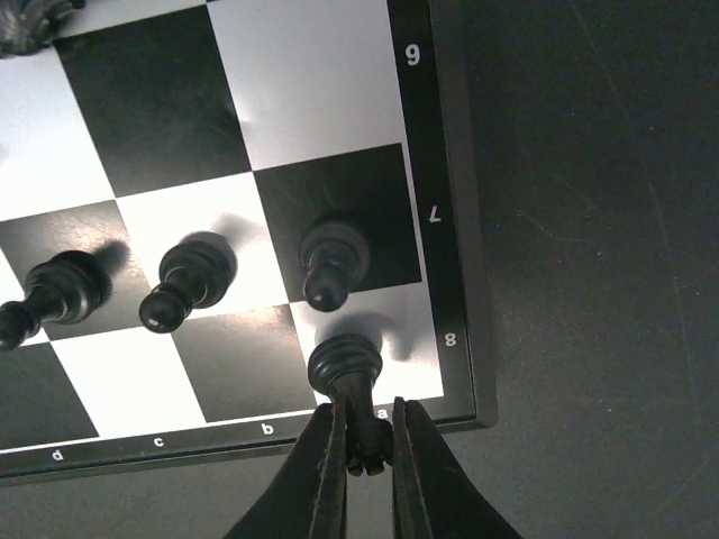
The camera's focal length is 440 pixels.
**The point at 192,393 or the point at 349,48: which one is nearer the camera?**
The point at 349,48.

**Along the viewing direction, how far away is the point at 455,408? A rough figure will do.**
11 cm.

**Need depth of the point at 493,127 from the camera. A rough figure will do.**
10 cm.

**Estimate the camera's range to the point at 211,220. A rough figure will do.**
10 cm.

